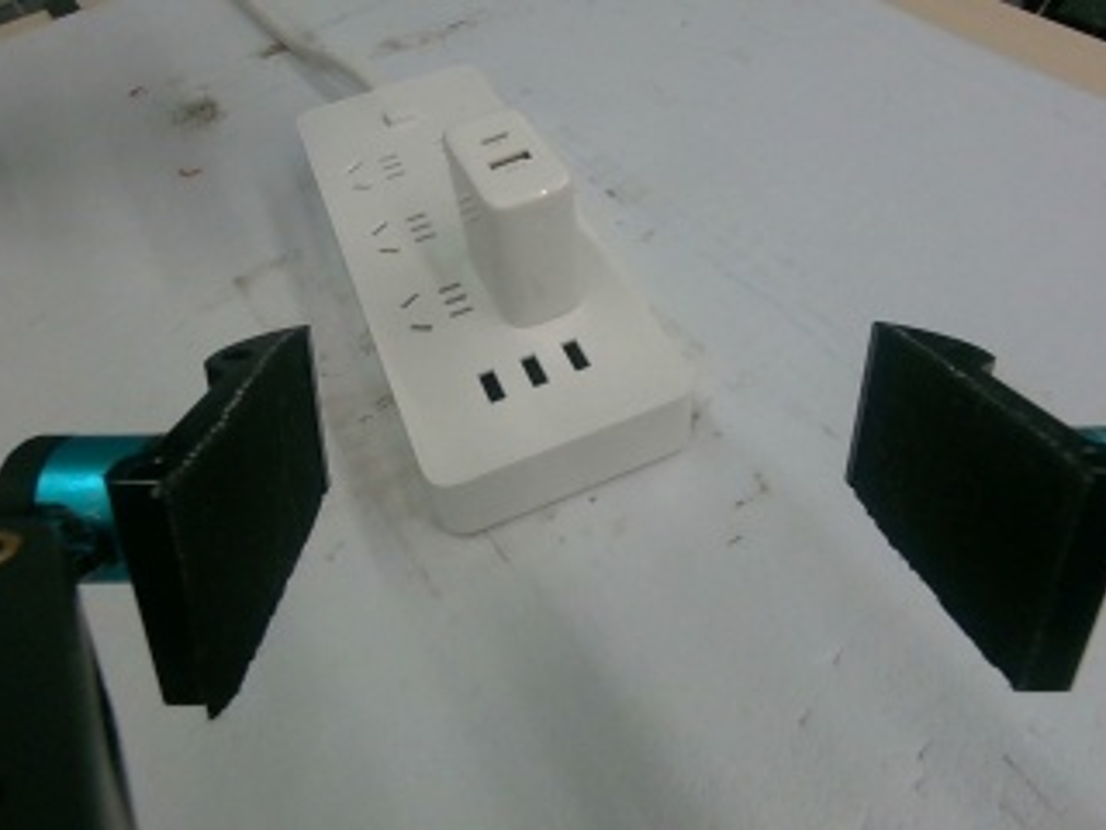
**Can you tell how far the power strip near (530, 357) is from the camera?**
23.5 cm.

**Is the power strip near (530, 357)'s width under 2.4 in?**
No.

